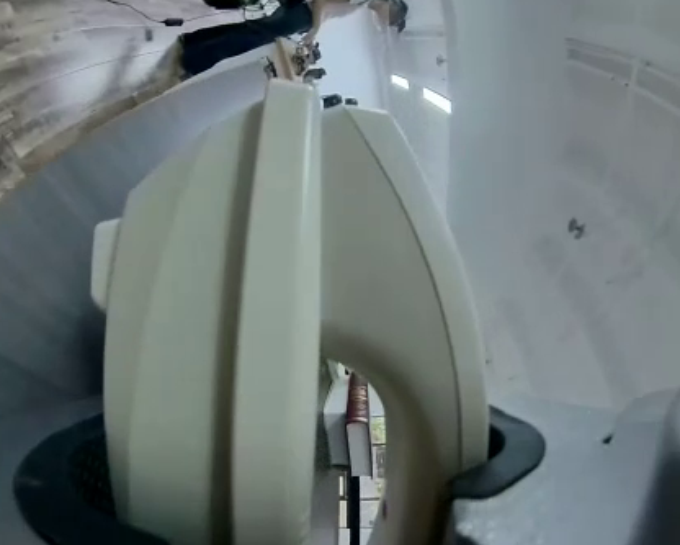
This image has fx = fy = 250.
The camera sees point [481, 130] at a depth of 2.31 m.
Checking point [474, 216] against point [479, 79], the one with less depth is point [479, 79].
The camera's distance to point [502, 175] comes out to 2.73 m.
The 3D distance between point [479, 79] and point [502, 175] comes to 1.23 m.
